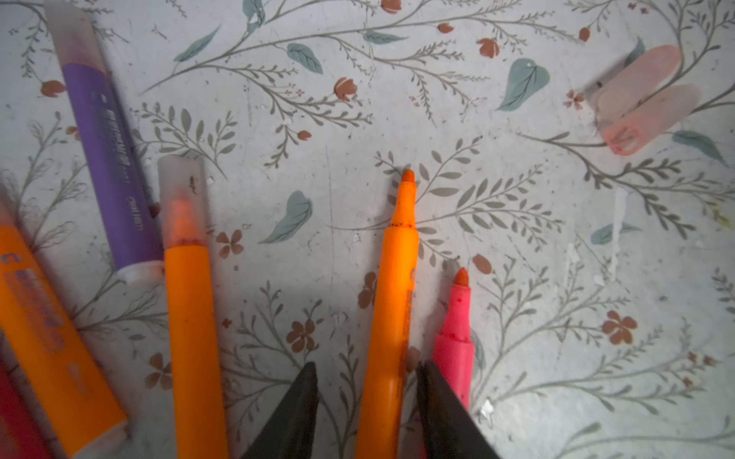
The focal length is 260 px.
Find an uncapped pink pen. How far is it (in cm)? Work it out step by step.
Location: (456, 330)
Edges: (436, 336), (471, 339)
Size in the image = sqrt((471 - 436)**2 + (339 - 336)**2) = 35 px
Physical size ~ 1.3 cm
Distance from the camera = focal length * physical size / size in the image = 260 * 1.3 / 35 = 9.7 cm
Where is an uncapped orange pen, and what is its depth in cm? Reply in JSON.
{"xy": [393, 297], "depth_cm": 9.8}
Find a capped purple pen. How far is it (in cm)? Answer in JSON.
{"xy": [111, 159], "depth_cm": 10.8}
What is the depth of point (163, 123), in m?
0.124
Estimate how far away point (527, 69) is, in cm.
13.1
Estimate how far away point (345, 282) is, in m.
0.112
